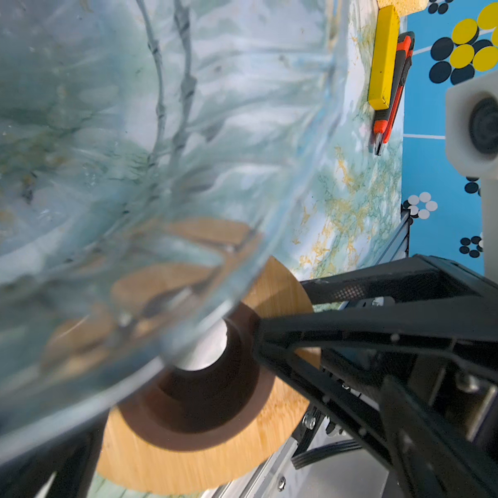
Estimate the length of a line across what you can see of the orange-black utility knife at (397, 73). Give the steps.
True size ≈ 14.8 cm
Edge pixels: (374, 151), (410, 31)
Size in pixels = √((410 - 374)² + (151 - 31)²) = 125 px
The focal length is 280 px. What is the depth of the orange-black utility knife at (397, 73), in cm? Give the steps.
Depth = focal length · true size / size in pixels = 280 · 14.8 / 125 = 33.2 cm
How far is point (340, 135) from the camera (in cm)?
26.2
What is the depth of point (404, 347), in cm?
8.9
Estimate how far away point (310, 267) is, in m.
0.246
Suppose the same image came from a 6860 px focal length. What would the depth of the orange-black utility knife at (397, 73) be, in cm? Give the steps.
Depth = focal length · true size / size in pixels = 6860 · 14.8 / 125 = 812.2 cm
